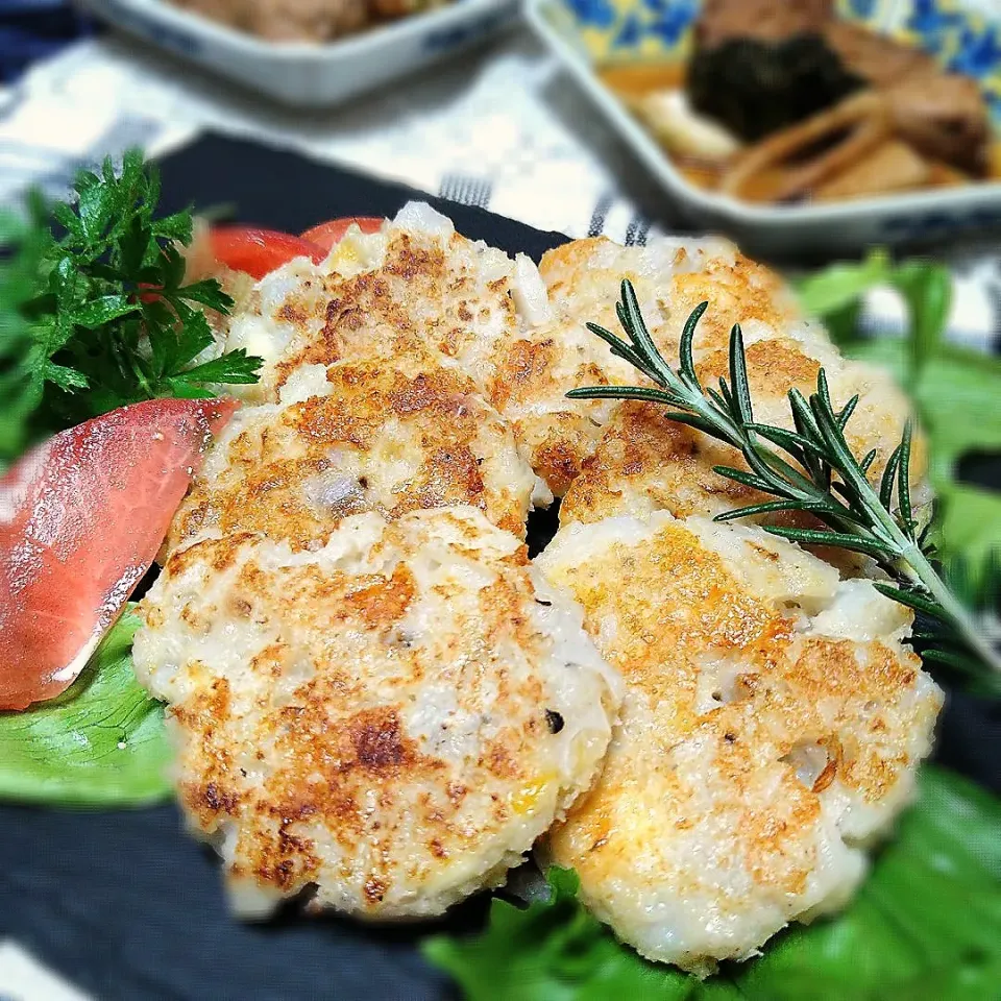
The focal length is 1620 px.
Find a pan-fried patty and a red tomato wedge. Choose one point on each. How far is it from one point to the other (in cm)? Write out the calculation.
Pan-fried patty: at (372, 707), depth ≈ 22.0 cm
Red tomato wedge: at (260, 249), depth ≈ 28.7 cm
Offset across the image ≈ 7.7 cm
Depth offset = 28.7 - 22.0 = 6.7 cm
Total distance = √(offset across the image² + depth offset²) = √(7.7² + 6.7²) = 10.2 cm
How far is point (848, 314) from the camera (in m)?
0.336
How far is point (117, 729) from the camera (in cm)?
24.0
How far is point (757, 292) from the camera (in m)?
0.273
